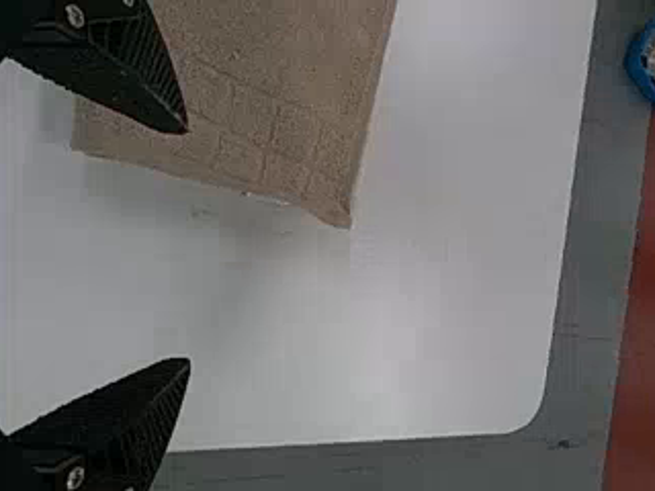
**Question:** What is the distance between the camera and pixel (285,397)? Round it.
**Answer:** The depth is 29cm.

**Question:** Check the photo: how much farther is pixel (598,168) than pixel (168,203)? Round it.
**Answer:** 139cm more distance.

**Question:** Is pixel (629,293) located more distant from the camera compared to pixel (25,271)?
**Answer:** Yes

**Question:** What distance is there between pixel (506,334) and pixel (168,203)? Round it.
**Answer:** About 28cm, straight-line.

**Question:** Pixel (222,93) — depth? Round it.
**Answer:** 26cm from the camera.

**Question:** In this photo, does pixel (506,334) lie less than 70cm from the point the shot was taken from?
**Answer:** Yes

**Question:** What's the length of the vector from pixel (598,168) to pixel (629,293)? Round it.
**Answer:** 57cm or so.

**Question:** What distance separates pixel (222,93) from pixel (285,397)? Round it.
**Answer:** 19cm

